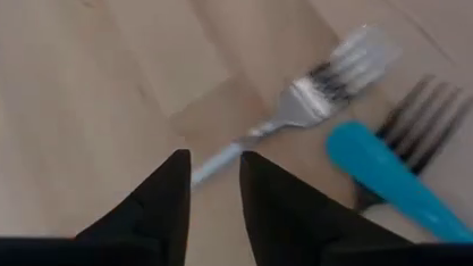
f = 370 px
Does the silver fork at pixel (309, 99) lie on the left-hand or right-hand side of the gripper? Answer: Right.
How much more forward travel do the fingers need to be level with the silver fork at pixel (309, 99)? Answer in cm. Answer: About 6.6 cm.
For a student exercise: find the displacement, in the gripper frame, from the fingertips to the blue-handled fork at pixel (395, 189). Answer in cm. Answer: Right: 7.4 cm, then down: 2.6 cm, then forward: 3.2 cm.
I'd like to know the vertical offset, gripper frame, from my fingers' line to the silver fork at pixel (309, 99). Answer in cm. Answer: Up: 0.1 cm.
